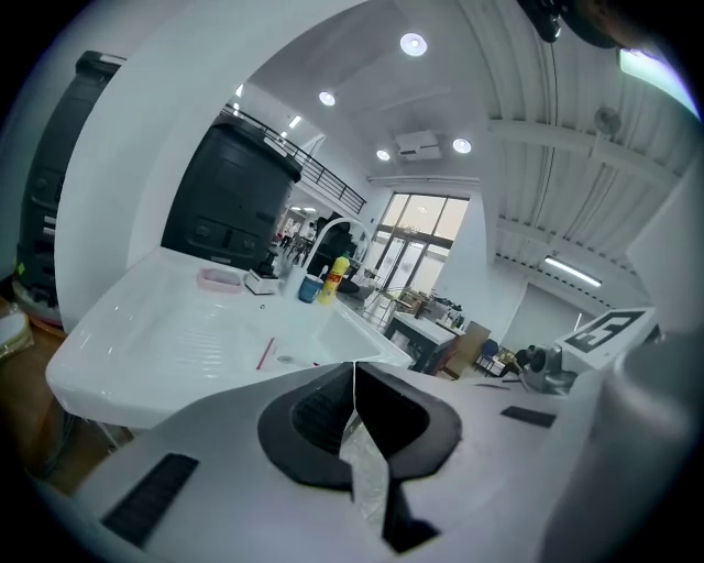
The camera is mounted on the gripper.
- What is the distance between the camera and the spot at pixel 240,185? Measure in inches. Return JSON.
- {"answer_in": 22.7}
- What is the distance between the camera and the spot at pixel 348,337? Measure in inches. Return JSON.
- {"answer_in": 22.8}
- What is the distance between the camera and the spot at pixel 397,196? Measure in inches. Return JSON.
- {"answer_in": 252.3}
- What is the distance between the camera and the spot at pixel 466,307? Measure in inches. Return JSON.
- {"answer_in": 154.2}
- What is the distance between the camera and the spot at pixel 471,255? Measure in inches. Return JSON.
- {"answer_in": 161.3}
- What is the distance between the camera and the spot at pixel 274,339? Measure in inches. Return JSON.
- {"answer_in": 20.2}
